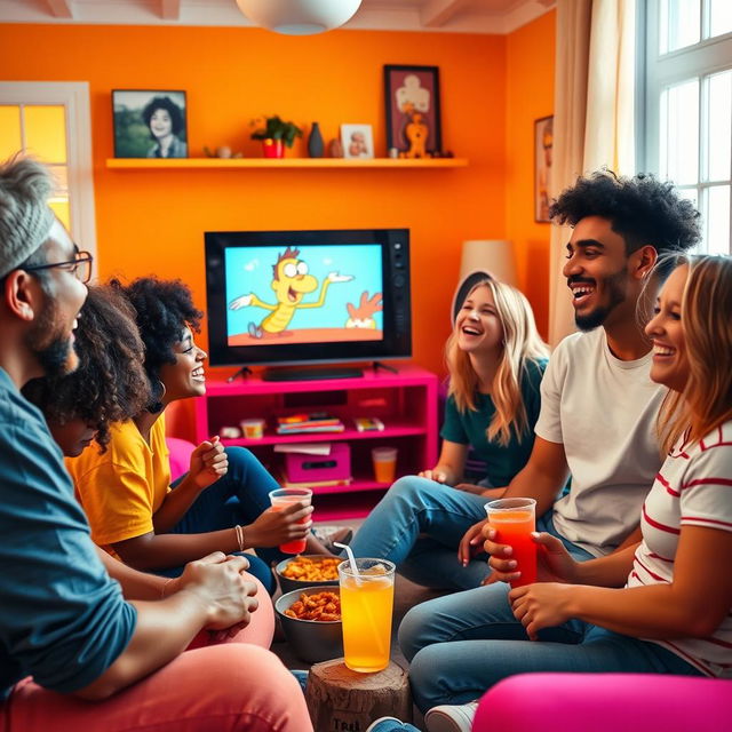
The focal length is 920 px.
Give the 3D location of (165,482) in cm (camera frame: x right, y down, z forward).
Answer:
(-54, 31, 246)

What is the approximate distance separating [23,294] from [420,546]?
1774 millimetres

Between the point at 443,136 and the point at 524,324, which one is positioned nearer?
the point at 524,324

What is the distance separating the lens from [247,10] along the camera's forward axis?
2830 mm

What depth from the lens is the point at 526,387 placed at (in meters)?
2.79

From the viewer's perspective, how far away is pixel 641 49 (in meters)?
3.69

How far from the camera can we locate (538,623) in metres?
1.66

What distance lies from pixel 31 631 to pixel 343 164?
3.86 meters

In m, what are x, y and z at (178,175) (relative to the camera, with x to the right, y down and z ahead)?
(-0.96, -0.98, 4.75)

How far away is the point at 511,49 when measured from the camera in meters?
5.00

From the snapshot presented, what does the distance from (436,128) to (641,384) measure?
10.3 ft

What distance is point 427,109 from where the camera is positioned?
494 cm

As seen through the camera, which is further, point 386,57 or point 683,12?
point 386,57

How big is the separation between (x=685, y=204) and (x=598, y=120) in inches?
58.2

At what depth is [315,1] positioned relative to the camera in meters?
2.73

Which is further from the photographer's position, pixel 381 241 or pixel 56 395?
pixel 381 241

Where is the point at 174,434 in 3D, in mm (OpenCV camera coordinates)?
(-931, 331, 4480)

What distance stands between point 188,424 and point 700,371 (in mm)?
3554

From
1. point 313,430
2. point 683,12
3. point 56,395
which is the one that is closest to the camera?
point 56,395

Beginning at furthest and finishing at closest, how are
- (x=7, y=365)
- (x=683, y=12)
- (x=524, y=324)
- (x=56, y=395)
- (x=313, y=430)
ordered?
(x=313, y=430) > (x=683, y=12) > (x=524, y=324) > (x=56, y=395) > (x=7, y=365)

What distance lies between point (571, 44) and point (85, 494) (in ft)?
9.21

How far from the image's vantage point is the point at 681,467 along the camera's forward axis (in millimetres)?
1539

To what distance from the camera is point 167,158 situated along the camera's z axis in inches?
181
